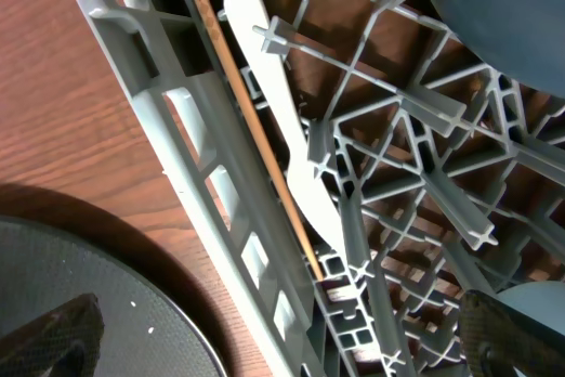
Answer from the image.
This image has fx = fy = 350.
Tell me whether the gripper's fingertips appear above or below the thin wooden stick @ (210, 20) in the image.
below
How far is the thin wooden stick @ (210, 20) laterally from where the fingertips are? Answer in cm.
left 4.0
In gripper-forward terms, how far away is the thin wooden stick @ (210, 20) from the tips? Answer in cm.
14.4
